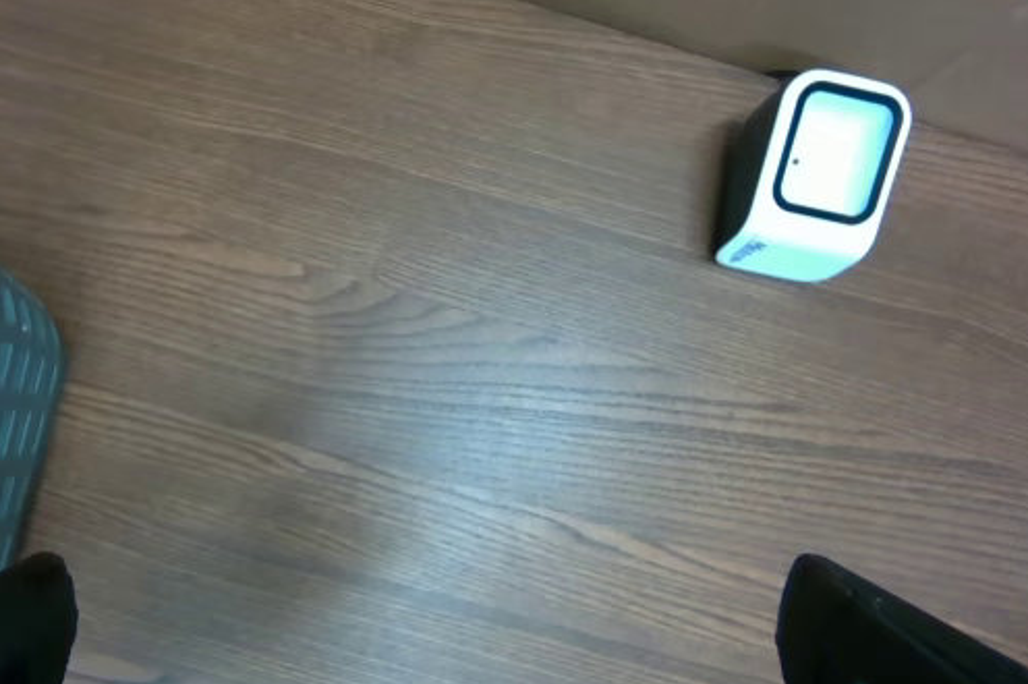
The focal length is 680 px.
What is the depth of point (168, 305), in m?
0.466
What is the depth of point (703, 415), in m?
0.485
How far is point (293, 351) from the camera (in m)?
0.468
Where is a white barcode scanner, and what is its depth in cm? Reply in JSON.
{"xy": [819, 144], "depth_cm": 43.9}
